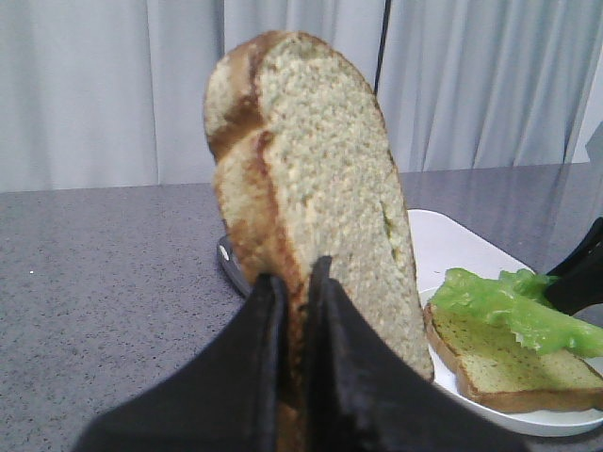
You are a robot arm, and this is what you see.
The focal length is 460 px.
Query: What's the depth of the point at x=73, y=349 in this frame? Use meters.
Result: 0.392
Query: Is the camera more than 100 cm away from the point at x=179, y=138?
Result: no
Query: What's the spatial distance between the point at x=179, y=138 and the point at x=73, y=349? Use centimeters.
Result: 46.4
